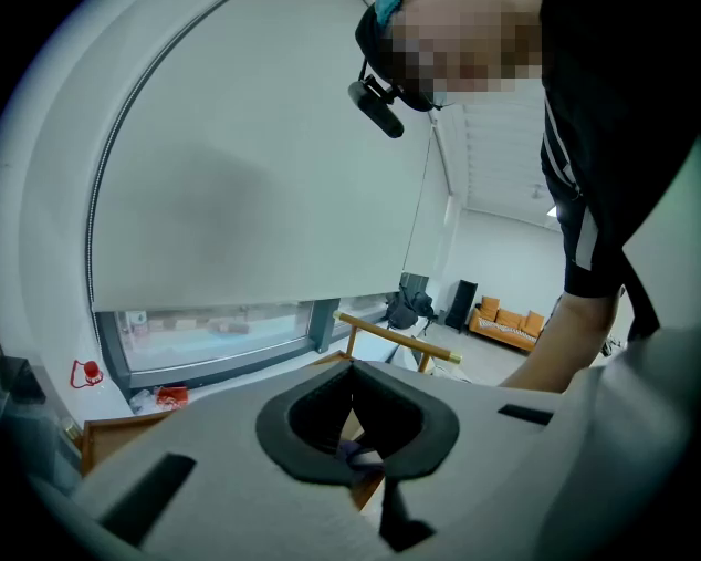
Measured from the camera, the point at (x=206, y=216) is 31.4 cm away.
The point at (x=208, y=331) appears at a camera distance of 59.1 cm.
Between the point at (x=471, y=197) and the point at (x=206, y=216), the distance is 463.9 cm.
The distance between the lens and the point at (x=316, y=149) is 49.1 cm.
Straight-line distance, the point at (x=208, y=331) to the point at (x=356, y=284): 76.6 cm.
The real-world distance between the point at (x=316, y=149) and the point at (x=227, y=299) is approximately 56.7 cm.
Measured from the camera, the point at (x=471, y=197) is 316.8 cm away.
